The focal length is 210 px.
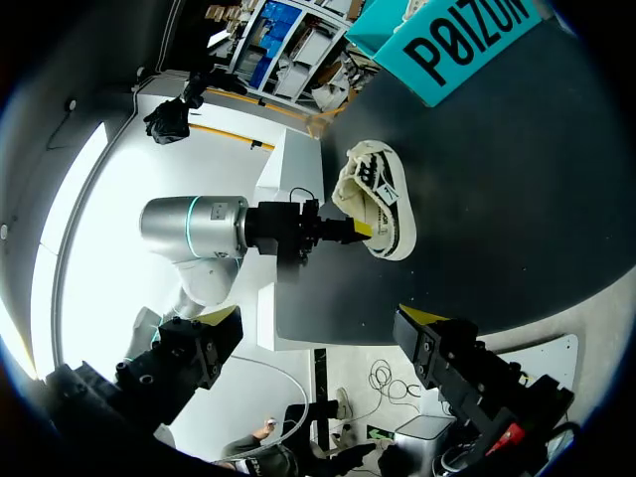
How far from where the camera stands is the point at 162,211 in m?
0.254

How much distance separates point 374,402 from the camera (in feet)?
3.513

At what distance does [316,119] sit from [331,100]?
1.192 feet

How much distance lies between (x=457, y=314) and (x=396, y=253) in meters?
0.134

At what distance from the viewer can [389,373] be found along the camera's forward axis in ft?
3.480

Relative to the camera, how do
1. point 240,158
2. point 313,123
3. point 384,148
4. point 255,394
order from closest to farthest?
point 384,148, point 255,394, point 240,158, point 313,123

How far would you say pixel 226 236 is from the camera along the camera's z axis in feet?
0.874

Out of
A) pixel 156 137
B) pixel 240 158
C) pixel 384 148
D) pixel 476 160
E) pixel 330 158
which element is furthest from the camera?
pixel 240 158

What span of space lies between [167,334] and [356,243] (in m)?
0.406

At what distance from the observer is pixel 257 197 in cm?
93.1

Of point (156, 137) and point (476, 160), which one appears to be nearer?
point (476, 160)

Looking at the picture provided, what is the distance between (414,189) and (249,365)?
1.697m

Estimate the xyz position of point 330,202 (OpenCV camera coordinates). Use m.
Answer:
(0.028, -0.095, 0.578)

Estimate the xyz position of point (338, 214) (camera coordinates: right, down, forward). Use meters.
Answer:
(0.046, -0.057, 0.531)

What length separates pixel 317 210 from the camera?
0.299 metres

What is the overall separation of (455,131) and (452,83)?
10.2 cm

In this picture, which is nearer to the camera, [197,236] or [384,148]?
[197,236]

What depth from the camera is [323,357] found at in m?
1.673

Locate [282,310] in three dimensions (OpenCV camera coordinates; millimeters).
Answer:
(-139, 276, 738)

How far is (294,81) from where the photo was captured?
6.055 ft

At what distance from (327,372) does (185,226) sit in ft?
6.049

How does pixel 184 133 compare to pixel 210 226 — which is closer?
pixel 210 226

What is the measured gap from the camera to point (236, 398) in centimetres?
122.0
